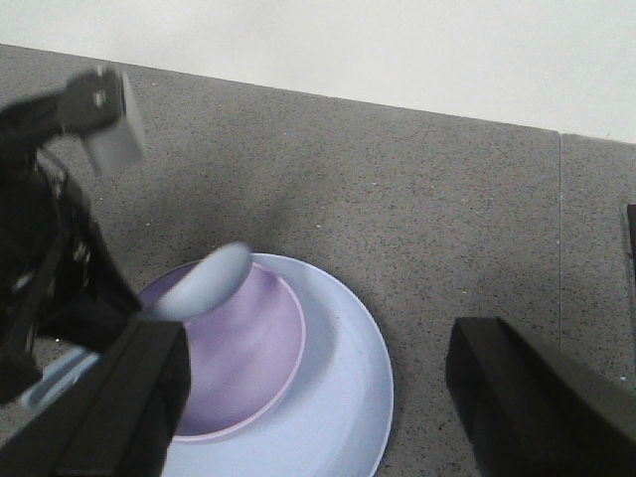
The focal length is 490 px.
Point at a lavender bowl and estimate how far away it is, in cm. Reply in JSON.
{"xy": [248, 342], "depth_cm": 37.8}
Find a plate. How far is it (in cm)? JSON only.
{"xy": [330, 426], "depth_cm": 34.3}
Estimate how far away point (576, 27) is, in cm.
48.3
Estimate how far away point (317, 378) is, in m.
0.364
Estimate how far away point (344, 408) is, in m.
0.351
